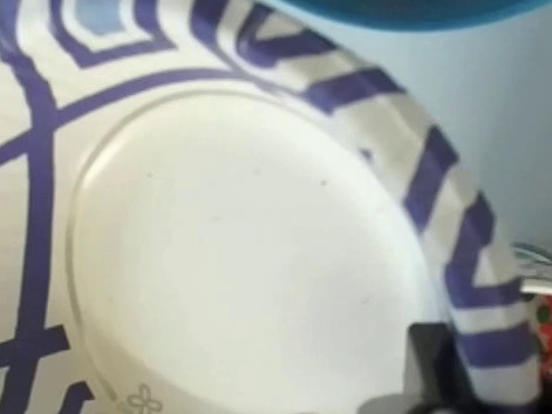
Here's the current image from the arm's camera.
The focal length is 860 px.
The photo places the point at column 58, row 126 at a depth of 192 mm.
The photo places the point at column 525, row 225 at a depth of 310 mm.
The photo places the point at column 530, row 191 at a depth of 307 mm.
